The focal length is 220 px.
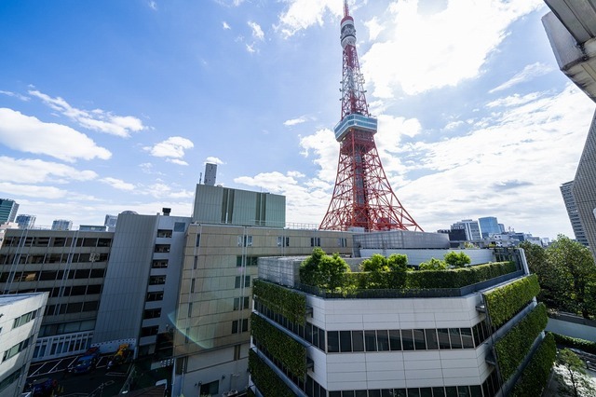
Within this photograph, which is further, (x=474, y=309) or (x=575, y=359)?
(x=575, y=359)

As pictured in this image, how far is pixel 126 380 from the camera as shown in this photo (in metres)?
23.9

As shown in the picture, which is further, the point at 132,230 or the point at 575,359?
the point at 132,230

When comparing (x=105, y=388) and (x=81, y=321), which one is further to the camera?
(x=81, y=321)

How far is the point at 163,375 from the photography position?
2547cm

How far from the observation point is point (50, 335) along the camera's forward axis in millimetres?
28172

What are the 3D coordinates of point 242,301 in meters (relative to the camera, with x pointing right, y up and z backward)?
(-6.04, -11.22, -24.27)

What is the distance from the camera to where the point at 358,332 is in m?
12.9

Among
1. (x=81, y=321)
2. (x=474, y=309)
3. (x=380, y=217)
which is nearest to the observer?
(x=474, y=309)

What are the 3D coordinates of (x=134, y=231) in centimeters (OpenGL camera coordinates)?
(-2442, -494, -3325)

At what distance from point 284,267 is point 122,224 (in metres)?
29.2

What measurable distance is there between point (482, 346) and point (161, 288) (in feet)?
120

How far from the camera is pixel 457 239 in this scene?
7000cm

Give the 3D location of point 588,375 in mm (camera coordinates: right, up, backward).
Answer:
(25457, -15487, -19531)

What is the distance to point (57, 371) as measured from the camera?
25172 millimetres

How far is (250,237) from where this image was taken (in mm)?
26000

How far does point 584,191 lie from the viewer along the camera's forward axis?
25.5 ft

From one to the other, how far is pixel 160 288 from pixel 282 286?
2468 centimetres

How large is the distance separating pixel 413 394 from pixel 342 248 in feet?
64.5

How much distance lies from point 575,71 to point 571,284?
1732 inches

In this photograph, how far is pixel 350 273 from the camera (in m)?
15.4

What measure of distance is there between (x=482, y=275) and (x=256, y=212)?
26.0 meters

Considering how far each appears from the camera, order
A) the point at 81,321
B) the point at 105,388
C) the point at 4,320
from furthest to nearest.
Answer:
the point at 81,321 → the point at 105,388 → the point at 4,320
